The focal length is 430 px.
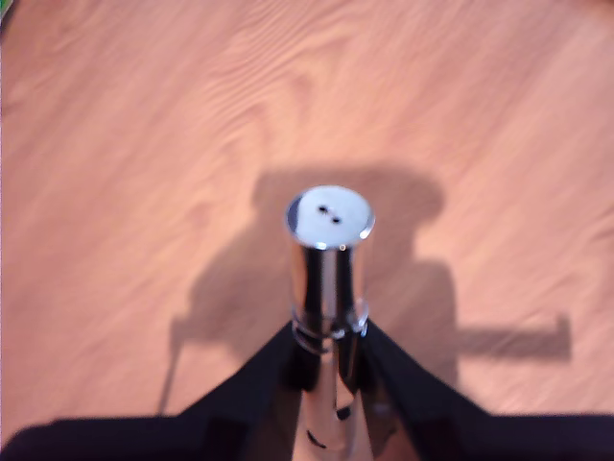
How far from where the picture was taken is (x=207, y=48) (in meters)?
0.269

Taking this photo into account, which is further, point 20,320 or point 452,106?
point 20,320

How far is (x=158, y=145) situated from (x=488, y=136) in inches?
7.41

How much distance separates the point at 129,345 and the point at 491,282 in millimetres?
197

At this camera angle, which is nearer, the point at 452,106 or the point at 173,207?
the point at 452,106

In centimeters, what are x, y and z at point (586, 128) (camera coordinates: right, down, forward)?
(12.8, -5.3, 20.8)

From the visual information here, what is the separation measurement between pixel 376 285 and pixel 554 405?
0.306ft

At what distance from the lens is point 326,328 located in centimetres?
9.4

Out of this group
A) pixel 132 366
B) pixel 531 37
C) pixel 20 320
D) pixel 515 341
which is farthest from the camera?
pixel 20 320

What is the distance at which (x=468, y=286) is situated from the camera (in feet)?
0.684

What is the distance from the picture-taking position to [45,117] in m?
0.291

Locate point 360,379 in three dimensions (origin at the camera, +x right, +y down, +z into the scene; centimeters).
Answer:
(1.1, 3.7, 11.3)

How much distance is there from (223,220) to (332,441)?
151 mm

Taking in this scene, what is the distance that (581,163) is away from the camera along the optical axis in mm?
205

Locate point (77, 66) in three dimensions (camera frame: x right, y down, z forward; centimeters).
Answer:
(-16.1, -11.6, 29.2)

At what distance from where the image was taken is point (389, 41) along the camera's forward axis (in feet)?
0.788

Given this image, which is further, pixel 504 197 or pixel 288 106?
pixel 288 106

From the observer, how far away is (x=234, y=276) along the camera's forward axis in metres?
0.239

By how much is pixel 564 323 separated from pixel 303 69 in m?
0.188

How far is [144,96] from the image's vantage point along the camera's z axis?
0.898 feet

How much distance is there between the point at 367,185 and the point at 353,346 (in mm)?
140

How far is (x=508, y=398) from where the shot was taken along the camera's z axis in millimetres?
197

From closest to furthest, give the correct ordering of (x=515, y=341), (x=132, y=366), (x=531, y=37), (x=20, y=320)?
1. (x=515, y=341)
2. (x=531, y=37)
3. (x=132, y=366)
4. (x=20, y=320)
